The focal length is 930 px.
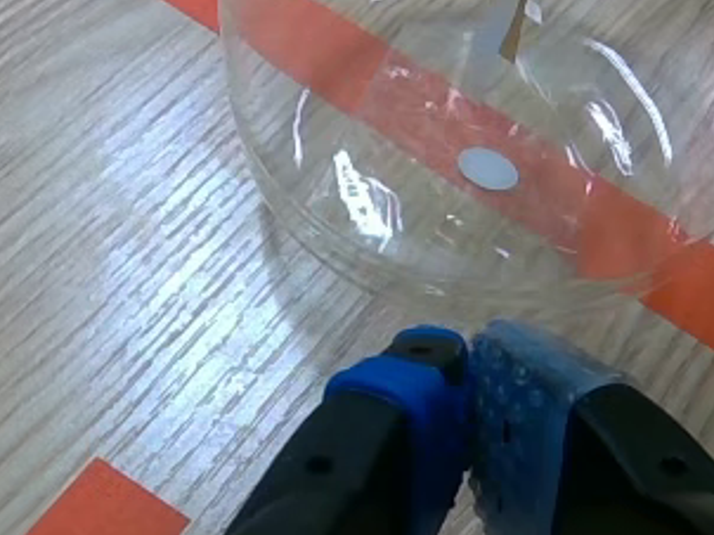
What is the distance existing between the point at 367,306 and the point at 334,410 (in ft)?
0.216

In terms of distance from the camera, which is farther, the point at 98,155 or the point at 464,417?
the point at 98,155

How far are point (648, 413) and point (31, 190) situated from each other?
0.130 meters

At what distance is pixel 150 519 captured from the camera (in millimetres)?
148

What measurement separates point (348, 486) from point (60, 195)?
0.378 ft

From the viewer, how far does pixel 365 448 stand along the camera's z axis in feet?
0.311

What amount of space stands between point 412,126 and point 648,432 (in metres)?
0.106

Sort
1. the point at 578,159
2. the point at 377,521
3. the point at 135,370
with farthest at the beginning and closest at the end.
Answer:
the point at 578,159
the point at 135,370
the point at 377,521

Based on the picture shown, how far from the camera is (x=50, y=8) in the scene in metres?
0.209

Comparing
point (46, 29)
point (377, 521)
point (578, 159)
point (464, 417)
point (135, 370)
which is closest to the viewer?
point (377, 521)

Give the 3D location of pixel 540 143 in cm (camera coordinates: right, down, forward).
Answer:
(3.7, -2.4, 18.6)

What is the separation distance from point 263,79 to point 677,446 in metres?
0.129

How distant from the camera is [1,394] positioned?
16.0cm

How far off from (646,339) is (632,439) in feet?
0.249

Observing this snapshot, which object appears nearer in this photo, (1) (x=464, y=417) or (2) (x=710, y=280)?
(1) (x=464, y=417)

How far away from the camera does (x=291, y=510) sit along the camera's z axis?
0.083 meters

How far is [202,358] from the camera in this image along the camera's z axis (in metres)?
0.163

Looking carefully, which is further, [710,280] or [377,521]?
[710,280]

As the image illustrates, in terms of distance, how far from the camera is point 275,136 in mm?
188

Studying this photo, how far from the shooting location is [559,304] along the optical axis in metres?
0.167

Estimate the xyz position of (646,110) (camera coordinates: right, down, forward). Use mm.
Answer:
(60, -32, 191)

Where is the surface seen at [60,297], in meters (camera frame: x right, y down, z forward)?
(-0.054, 0.006, 0.170)

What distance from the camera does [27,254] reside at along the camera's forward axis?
0.175 m
